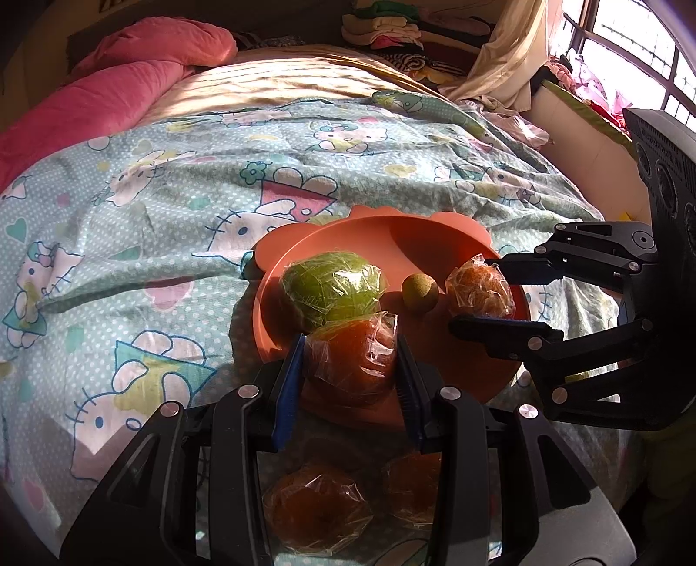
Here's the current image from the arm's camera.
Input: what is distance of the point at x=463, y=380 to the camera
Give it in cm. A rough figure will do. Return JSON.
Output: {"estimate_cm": 13}
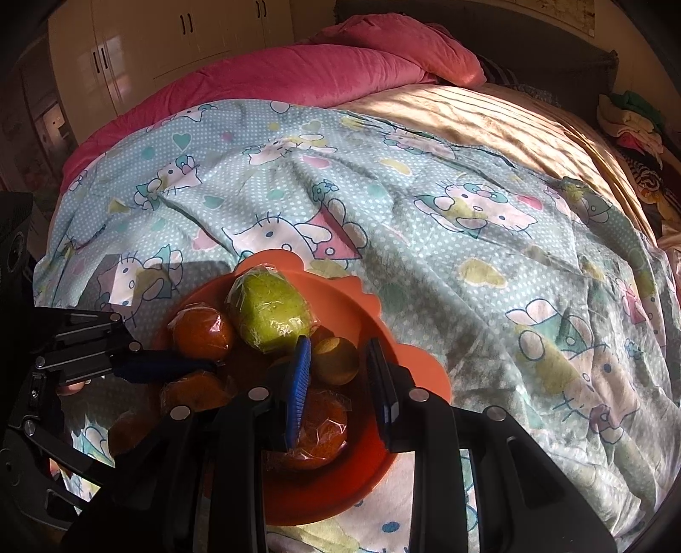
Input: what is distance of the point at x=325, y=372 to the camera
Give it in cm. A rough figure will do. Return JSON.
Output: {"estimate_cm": 12}
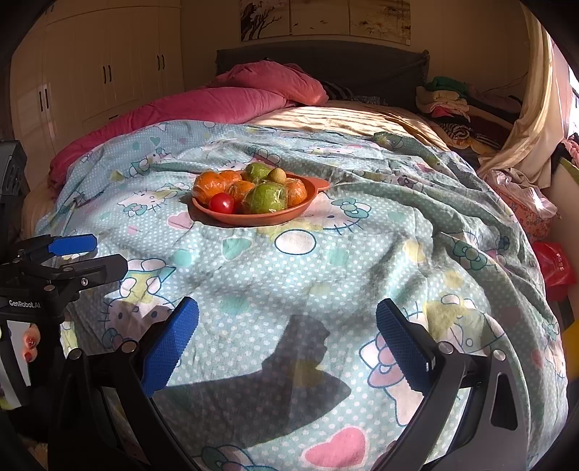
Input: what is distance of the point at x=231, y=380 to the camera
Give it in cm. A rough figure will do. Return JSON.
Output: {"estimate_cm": 11}
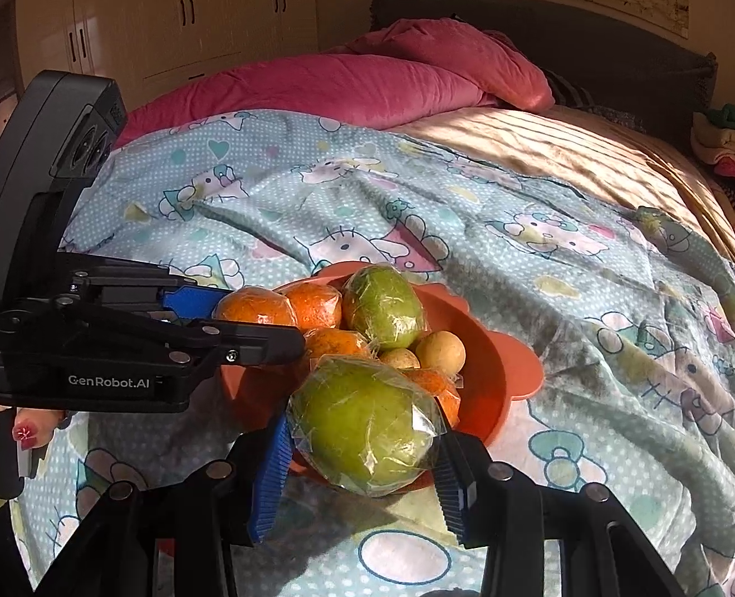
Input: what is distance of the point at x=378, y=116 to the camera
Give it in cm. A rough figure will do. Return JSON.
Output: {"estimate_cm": 54}
